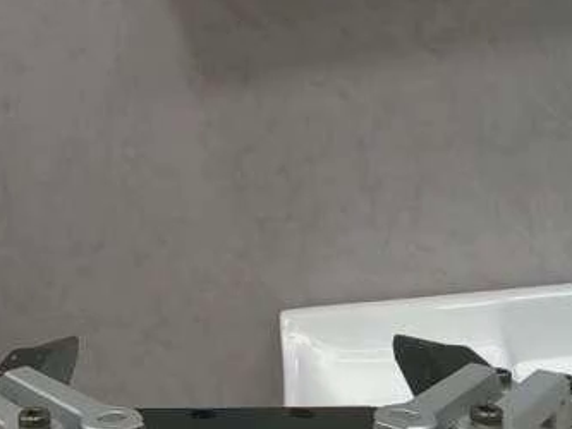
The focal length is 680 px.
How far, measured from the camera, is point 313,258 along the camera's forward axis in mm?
706

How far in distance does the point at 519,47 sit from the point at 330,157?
0.661 feet

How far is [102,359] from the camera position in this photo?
0.73 m

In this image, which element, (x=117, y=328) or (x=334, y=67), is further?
(x=117, y=328)

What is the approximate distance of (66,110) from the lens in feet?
2.18

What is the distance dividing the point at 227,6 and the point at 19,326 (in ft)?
1.35

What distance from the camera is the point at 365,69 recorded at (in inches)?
25.94

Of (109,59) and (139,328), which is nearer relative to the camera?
(109,59)

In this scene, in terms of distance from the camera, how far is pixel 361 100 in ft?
2.19

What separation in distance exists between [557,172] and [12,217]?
553mm

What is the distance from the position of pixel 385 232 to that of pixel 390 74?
157 millimetres

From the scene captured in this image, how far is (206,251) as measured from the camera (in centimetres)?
70.3

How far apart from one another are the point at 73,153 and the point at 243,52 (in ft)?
0.67

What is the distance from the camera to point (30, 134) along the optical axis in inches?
26.42

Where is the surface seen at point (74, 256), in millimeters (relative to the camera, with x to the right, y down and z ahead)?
(-226, 45, 704)

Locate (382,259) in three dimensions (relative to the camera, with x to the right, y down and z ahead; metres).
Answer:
(0.096, 0.046, 0.707)

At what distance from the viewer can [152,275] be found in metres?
0.71

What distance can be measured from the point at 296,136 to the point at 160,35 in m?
0.17

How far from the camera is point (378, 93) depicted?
665 millimetres

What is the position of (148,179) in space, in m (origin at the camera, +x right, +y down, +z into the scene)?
(-0.141, -0.036, 0.684)

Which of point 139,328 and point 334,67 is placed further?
point 139,328
